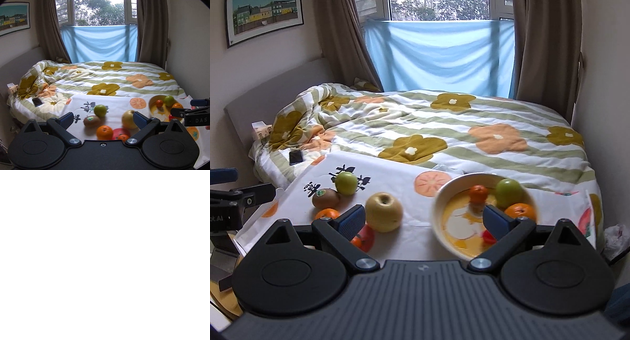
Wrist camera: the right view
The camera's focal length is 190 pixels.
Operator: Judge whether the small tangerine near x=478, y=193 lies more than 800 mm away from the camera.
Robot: no
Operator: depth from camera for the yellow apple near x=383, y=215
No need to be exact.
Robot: It's about 307 mm away.
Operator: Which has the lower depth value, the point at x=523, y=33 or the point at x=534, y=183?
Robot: That would be the point at x=534, y=183.
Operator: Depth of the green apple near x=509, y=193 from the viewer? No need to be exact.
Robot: Somewhere near 320 mm.
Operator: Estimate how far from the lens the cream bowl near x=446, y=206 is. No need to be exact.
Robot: 356 mm or so.
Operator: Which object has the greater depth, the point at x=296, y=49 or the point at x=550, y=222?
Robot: It's the point at x=296, y=49.
